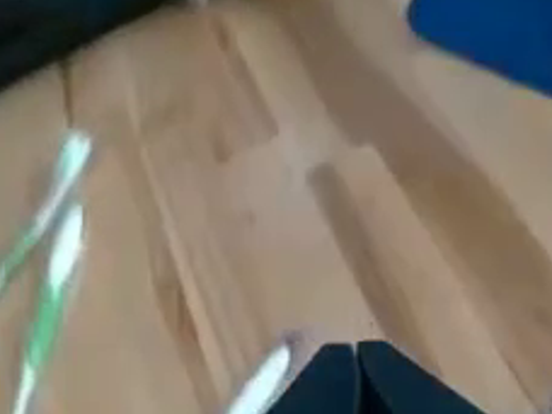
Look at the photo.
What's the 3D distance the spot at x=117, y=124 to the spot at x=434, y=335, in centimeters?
27.4 centimeters

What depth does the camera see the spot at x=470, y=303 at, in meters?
0.371 meters

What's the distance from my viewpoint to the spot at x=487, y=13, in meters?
0.475 meters

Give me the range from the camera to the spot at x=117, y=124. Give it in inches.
21.1 inches

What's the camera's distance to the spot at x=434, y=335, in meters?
0.367 meters

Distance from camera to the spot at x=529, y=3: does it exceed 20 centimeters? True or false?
True

